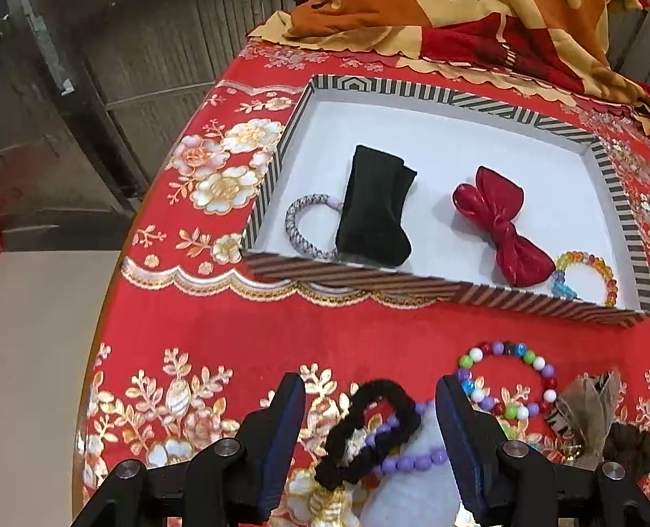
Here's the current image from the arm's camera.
**Compute the depth of the point at column 491, row 274 in camera coordinates. Report lengths in centimeters. Just the number.**
24.2

**For the log: distance between the point at column 491, row 274 and the point at column 302, row 258? Report lengths in centimeters. Just the number.**
14.3

**Please tell me the depth of the point at column 392, row 426 as seen from the camera. Report lengths in centimeters. Just the number.**
18.9

**Roughly how far is the point at column 105, row 465 from the point at column 392, row 426 in the actual scene? Report lengths in centimeters. Just the number.**
21.1

